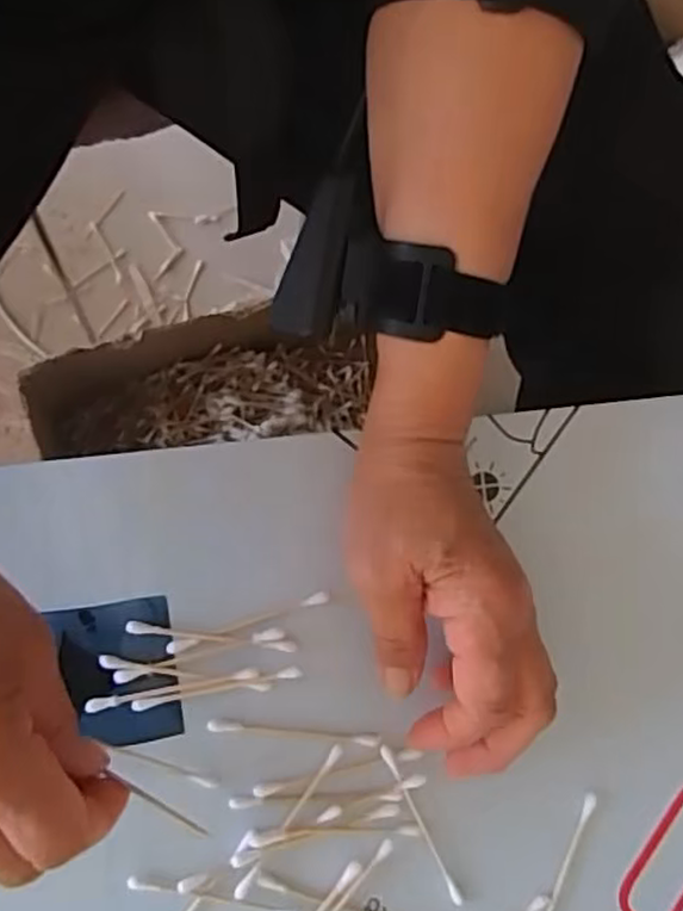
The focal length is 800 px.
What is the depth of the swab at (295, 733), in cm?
34.1
